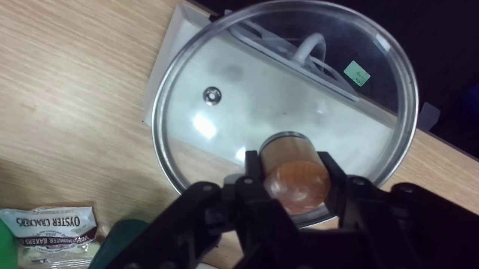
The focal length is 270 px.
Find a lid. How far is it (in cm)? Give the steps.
Position in the image: (295, 67)
Endpoints: (155, 99), (416, 89)
Span in the image = √((416 − 155)² + (99 − 89)²) = 261 px
Physical span ≈ 16.5 cm
Depth = focal length × physical span / span in the image = 270 × 16.5 / 261 = 17.1 cm
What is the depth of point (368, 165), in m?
0.205
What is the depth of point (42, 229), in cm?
29.9
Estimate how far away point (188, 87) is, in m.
0.181
